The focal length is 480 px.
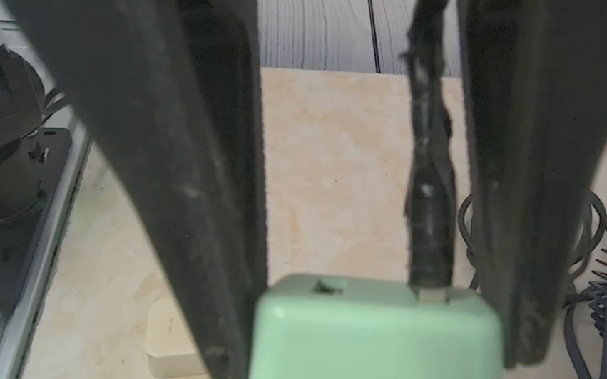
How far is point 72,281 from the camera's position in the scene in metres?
0.416

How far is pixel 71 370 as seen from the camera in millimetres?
367

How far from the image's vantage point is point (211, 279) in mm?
73

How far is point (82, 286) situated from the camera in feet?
1.358

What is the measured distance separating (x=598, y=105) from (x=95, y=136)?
0.062 meters

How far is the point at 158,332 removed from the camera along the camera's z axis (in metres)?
0.364

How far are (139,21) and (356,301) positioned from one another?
4.7cm

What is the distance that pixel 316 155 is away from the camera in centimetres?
53.6

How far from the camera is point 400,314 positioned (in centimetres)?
7.2

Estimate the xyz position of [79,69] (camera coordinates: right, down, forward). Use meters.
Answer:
(-0.025, -0.013, 0.059)

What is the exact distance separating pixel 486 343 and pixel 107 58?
0.204 feet

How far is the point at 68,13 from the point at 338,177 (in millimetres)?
464

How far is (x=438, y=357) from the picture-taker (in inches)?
2.77

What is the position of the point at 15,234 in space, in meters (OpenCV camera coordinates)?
(-0.232, 0.034, 0.430)

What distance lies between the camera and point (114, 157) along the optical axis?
6.4cm

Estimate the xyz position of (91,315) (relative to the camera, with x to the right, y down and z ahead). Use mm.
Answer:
(-159, 90, 397)
